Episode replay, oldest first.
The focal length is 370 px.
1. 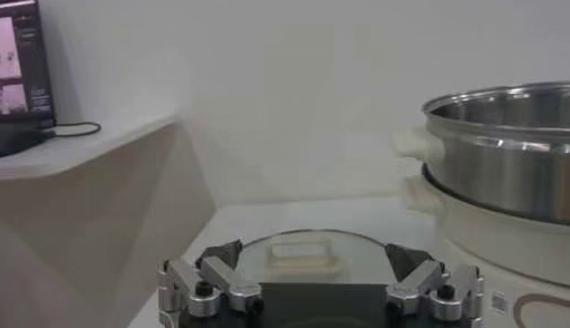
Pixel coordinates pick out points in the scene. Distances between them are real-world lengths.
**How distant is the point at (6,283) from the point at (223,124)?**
73.1 cm

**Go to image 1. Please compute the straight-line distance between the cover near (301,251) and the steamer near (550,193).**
34.9 cm

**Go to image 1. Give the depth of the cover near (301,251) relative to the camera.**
55.1 cm

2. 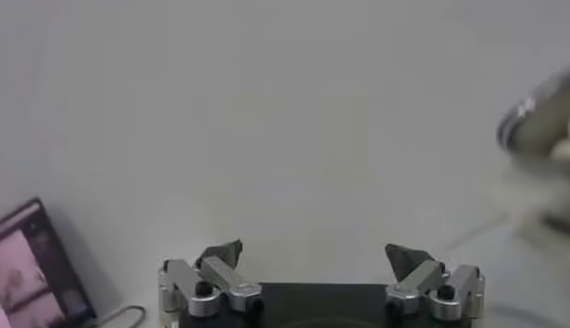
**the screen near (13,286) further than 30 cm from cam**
yes

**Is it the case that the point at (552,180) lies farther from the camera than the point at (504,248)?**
no

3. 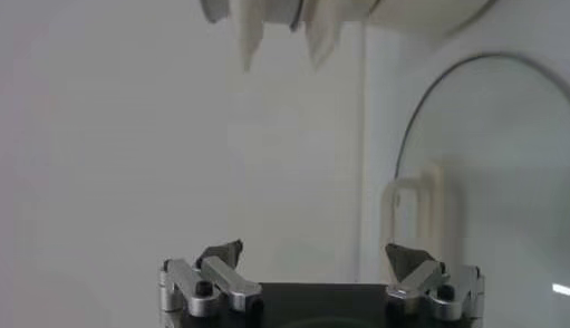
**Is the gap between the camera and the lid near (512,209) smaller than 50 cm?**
yes

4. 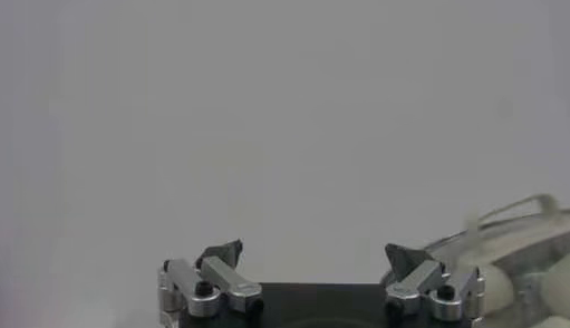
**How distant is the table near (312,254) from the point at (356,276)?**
8.9 cm

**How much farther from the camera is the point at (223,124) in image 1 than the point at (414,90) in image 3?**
38.7 cm

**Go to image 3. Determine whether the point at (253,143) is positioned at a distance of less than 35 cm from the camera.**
no

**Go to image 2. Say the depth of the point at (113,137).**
71.8 cm

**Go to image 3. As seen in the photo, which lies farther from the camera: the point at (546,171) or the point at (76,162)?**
the point at (76,162)

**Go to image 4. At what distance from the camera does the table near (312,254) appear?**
69.0 cm

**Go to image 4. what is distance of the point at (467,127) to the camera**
65.9 cm

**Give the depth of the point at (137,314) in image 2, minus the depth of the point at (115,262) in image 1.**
-29.8 cm

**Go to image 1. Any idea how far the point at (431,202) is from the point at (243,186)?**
47.8 cm

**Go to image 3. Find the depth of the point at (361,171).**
57.1 cm

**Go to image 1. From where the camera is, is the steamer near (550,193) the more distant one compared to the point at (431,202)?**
no

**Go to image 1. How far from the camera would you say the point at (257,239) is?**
63.0 cm

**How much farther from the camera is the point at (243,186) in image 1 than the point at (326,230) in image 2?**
12.7 cm

